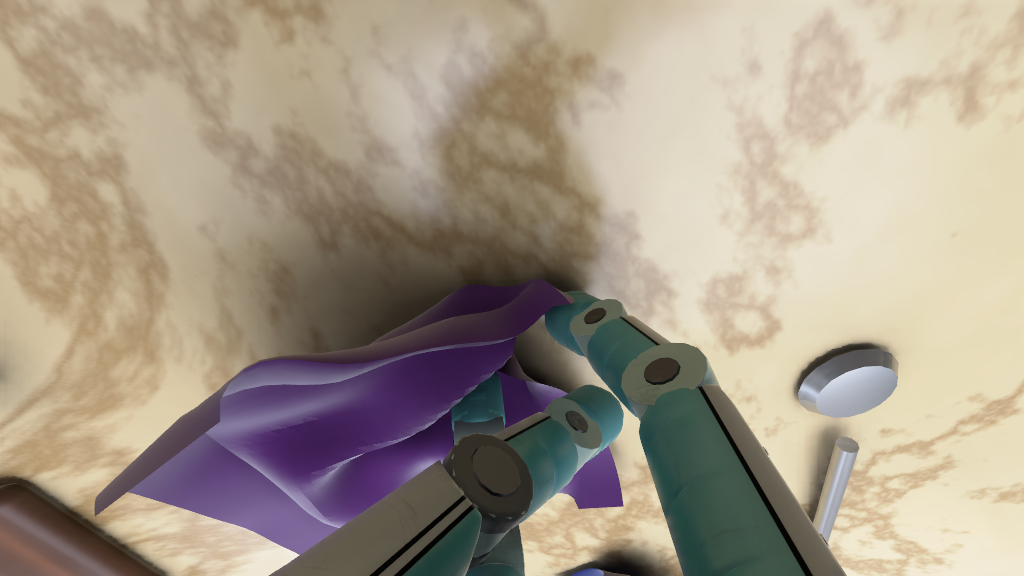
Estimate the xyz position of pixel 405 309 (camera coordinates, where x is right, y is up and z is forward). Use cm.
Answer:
(-3.8, -0.8, 15.0)

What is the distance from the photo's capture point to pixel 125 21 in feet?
0.338

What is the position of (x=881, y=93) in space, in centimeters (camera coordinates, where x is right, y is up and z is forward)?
(10.1, 5.3, 11.4)

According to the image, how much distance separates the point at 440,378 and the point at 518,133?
7.8 cm

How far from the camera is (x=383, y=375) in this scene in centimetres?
12.7

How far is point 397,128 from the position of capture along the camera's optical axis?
0.117 metres

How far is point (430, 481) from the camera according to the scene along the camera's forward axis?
2.77 inches

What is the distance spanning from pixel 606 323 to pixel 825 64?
3.53 inches

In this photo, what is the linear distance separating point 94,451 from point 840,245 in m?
0.316

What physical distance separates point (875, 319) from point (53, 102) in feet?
0.886

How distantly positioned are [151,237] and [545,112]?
131 millimetres

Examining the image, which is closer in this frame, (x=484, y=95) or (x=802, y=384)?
(x=484, y=95)

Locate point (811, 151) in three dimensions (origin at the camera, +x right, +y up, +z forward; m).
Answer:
(0.088, 0.040, 0.122)

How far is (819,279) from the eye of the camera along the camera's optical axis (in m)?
0.145

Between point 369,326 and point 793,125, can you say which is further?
point 369,326

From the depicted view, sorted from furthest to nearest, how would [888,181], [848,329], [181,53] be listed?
[848,329], [888,181], [181,53]

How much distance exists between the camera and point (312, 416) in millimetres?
124

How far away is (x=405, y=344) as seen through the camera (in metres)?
0.107

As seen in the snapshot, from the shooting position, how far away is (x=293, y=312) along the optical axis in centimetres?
15.0

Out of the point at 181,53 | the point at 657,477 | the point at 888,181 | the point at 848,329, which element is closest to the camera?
the point at 657,477

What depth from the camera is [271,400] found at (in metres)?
0.108

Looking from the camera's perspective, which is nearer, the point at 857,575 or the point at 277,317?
the point at 277,317

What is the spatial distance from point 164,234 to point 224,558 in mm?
212
